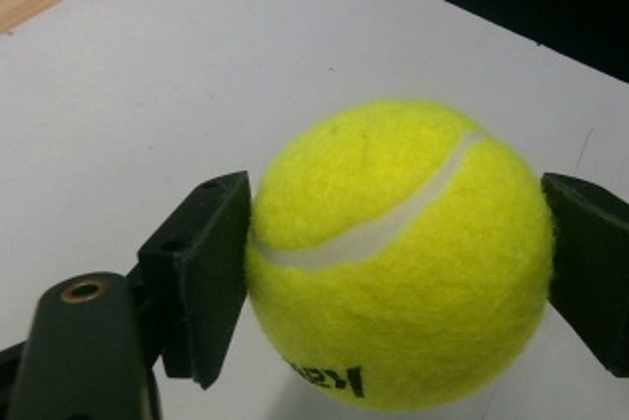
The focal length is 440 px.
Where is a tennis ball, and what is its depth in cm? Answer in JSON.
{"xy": [398, 252], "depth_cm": 6.3}
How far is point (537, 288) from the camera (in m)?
0.075
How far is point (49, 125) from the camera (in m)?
0.206
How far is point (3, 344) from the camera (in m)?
0.154
